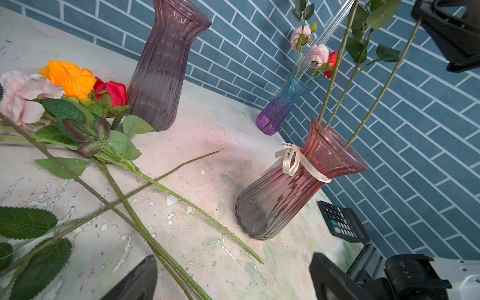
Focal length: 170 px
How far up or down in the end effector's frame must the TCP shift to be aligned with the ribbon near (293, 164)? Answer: Down by 2.2 centimetres
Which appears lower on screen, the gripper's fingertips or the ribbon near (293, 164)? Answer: The gripper's fingertips
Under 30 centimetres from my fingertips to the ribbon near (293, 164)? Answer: Yes
